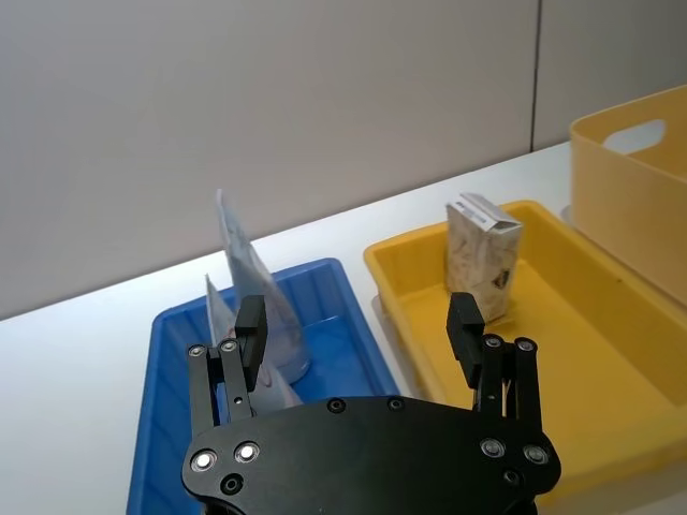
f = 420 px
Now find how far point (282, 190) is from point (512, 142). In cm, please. Roughly 36.8 cm.
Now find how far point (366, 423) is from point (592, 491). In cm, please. Roughly 26.0 cm.
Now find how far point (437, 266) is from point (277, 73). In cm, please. Roughly 28.4 cm.
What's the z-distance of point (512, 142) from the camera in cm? Roughly 65.5 cm.
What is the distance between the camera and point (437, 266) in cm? Roughly 45.2 cm.
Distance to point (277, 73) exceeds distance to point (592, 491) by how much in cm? Roughly 19.5 cm.
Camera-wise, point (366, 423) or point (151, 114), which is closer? Point (366, 423).
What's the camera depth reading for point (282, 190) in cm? Roughly 56.5 cm.
